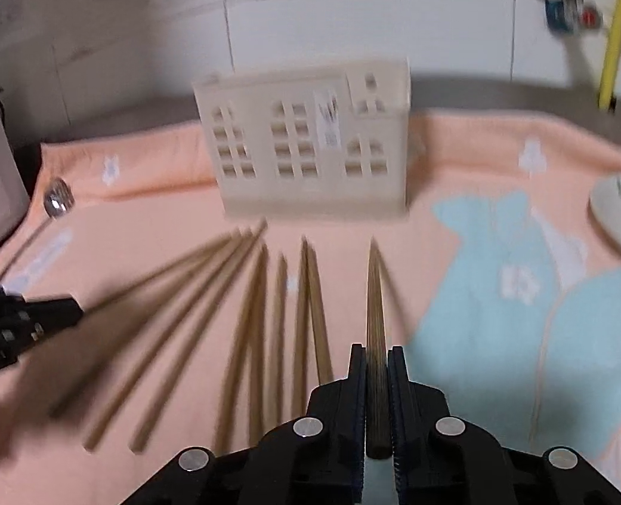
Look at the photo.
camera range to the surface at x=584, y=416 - 0.149 m
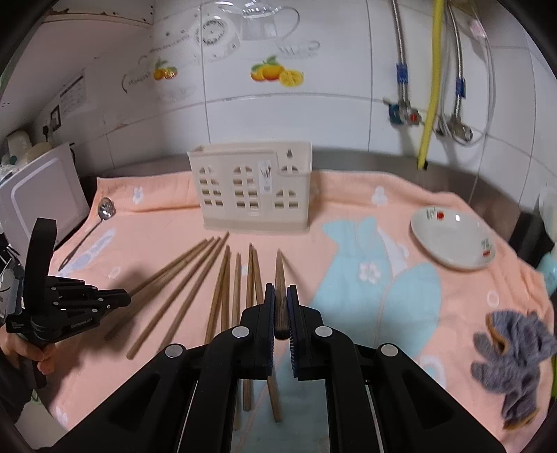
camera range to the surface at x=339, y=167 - 0.390 m
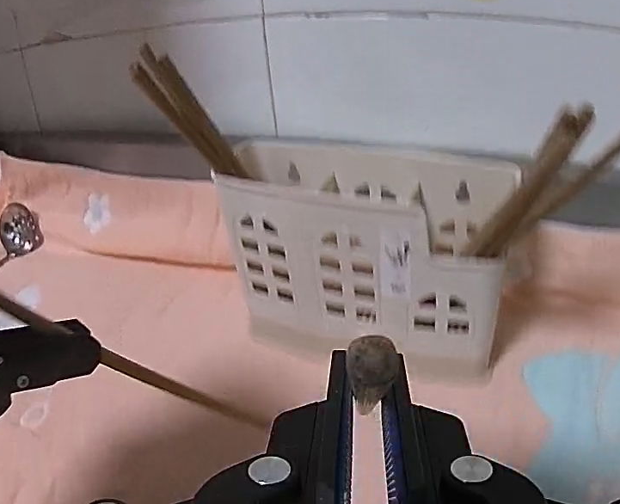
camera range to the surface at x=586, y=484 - 0.272 m
